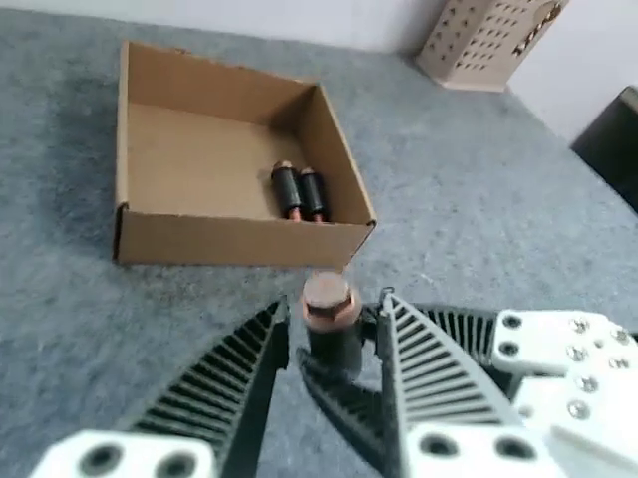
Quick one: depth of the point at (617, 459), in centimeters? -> Approx. 10.5 cm.
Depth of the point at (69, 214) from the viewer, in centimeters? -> Approx. 27.3 cm.
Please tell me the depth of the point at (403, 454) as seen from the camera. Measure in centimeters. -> Approx. 7.4 cm.
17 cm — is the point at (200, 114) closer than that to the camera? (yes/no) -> No.
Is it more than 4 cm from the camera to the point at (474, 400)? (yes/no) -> Yes.
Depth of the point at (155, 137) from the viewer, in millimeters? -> Approx. 337 mm.
